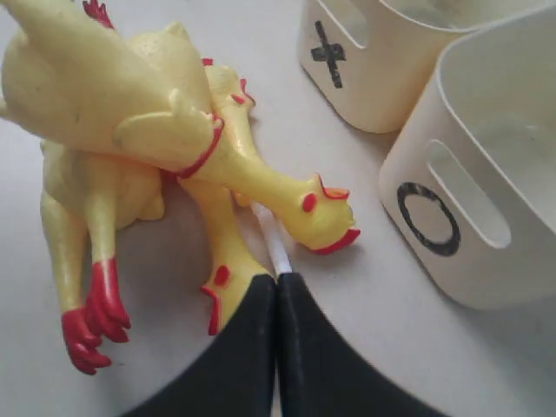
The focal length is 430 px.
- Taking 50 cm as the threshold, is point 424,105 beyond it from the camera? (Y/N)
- N
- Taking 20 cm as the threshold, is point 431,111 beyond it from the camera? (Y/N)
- Y
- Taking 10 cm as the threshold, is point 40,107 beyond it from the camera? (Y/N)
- Y
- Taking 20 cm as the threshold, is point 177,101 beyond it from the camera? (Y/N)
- Y
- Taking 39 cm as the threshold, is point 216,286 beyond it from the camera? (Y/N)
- N
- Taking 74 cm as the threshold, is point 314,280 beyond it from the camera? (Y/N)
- N
